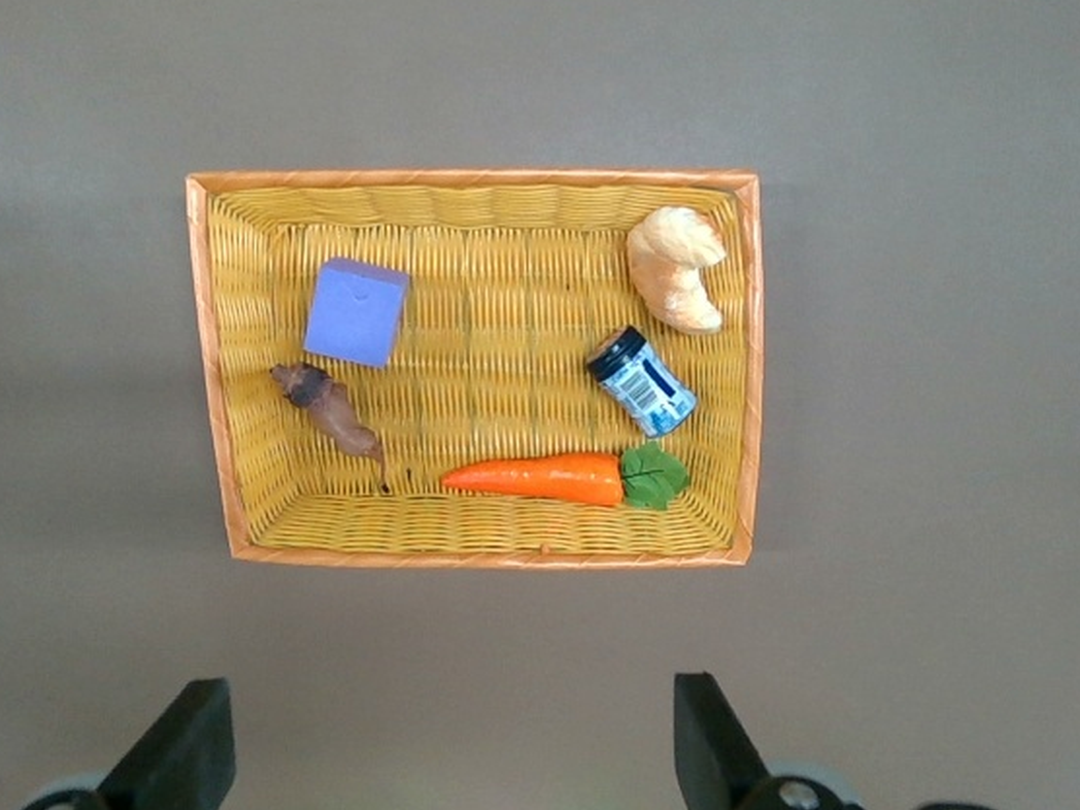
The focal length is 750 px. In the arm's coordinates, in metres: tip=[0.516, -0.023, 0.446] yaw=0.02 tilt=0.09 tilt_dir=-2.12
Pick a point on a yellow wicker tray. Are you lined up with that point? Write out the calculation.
Yellow wicker tray: at (465, 537)
Spot straight below the gripper: (514, 380)
Offset right in the image ≈ -0.038 m
Offset up in the image ≈ -0.114 m
Image right, in the arm's axes = (cos(yaw), sin(yaw)) = (cos(0.02), sin(0.02)) = (1.000, 0.020)
Image up, in the arm's axes = (-sin(yaw), cos(yaw)) = (-0.020, 1.000)
Move = offset right × image right + offset up × image up = -0.038 × (1.000, 0.020) + (-0.114) × (-0.020, 1.000) = (-0.036, -0.115) m
Target = tip + move = (0.516, -0.023) + (-0.036, -0.115) = (0.480, -0.138) m
Length of the move = √((-0.036)² + (-0.115)²) = 0.121 m
Lined up (within 0.02 m)? 0.121 ≥ 0.02, so no
